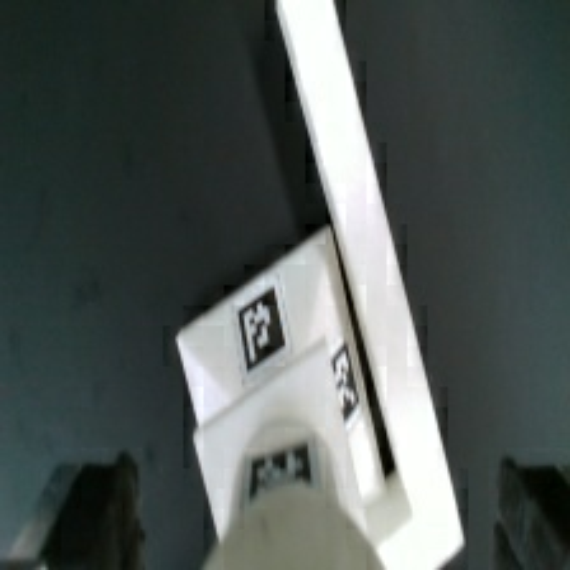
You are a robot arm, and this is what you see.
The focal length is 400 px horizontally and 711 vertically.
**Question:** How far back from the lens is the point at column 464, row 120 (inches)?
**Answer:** 8.2 inches

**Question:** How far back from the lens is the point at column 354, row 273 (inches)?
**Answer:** 7.2 inches

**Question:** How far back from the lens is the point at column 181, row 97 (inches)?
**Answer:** 8.0 inches

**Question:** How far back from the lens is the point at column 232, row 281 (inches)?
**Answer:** 8.4 inches

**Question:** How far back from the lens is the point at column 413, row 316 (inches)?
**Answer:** 8.5 inches

